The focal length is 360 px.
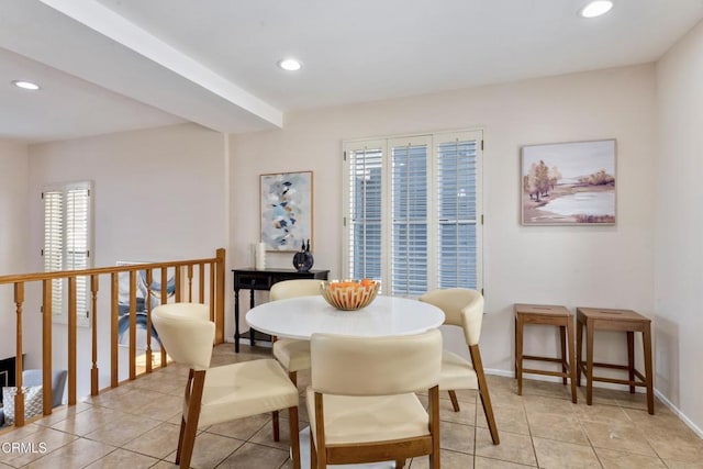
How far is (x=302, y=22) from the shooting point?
218 cm

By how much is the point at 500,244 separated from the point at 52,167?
6010 millimetres

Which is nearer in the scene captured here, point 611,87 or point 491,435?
point 491,435

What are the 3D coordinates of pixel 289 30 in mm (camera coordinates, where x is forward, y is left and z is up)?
(2266, 396, 1303)

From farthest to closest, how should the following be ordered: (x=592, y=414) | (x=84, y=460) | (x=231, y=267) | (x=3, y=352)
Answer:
(x=3, y=352) → (x=231, y=267) → (x=592, y=414) → (x=84, y=460)

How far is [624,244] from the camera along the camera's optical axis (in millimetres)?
2736

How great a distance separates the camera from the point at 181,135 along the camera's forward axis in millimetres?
4219

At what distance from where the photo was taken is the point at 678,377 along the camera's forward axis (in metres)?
2.36

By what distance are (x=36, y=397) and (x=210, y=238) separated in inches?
79.0

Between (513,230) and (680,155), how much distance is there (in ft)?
3.76

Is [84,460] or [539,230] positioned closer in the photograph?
[84,460]

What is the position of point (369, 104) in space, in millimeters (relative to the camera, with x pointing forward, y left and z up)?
(3467, -177, 1265)

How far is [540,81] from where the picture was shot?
2936mm

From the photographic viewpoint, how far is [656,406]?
246 cm

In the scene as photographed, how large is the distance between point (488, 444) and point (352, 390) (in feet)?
4.29

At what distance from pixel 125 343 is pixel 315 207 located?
9.60 ft

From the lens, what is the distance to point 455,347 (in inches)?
125

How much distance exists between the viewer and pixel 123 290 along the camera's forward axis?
4.39 m

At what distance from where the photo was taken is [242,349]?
12.1ft

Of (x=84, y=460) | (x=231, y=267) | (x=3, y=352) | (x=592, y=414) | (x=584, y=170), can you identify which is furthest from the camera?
(x=3, y=352)

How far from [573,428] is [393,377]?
1722 mm

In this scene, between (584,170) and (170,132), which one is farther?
(170,132)

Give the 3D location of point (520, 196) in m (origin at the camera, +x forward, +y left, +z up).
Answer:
(2.98, -1.42, 0.32)
